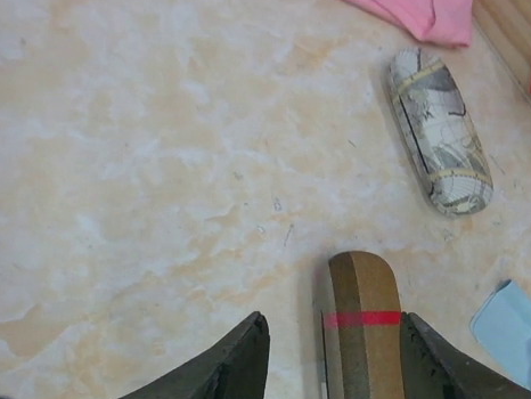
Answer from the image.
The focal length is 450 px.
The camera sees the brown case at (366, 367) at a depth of 30.3 cm.
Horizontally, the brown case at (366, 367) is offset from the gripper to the right.
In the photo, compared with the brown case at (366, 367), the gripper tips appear higher.
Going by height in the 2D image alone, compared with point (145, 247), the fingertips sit lower.
